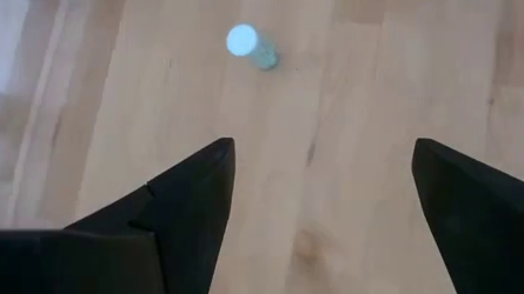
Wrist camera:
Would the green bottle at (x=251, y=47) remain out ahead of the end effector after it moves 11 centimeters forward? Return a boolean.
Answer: true
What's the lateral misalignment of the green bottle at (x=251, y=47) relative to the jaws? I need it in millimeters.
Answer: left by 41
